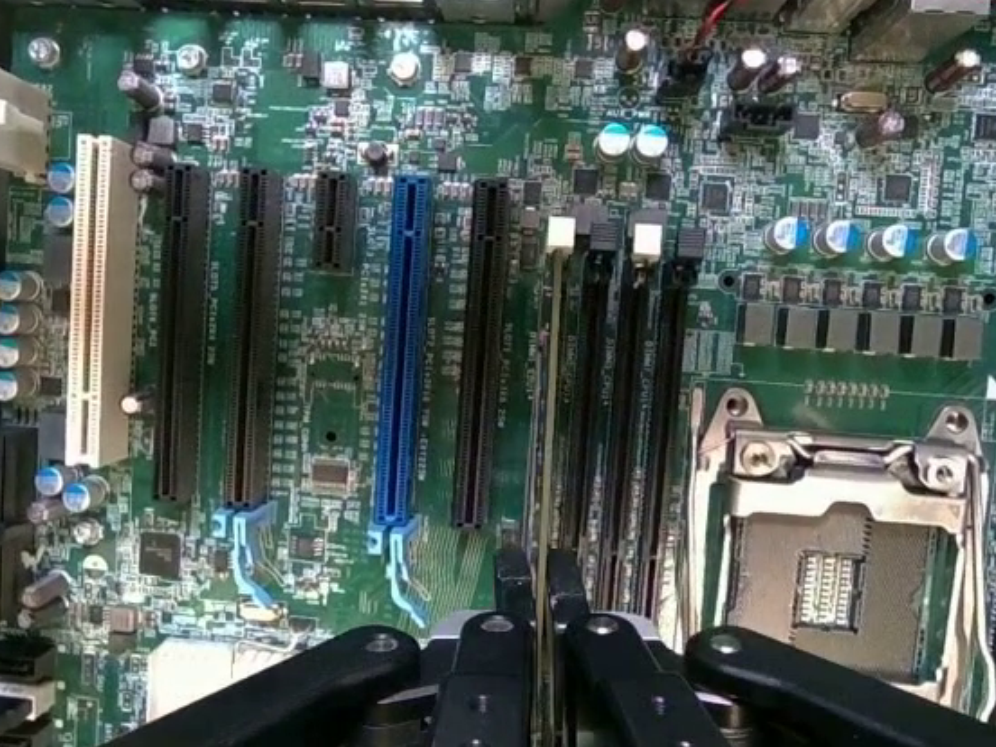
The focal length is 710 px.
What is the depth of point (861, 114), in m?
0.180
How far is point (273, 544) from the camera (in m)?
0.197
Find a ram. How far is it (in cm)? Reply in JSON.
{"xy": [547, 417], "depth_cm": 18.2}
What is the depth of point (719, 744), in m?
0.076
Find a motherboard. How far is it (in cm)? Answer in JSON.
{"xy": [325, 316], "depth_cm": 19.2}
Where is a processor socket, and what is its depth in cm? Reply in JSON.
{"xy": [832, 560], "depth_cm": 18.4}
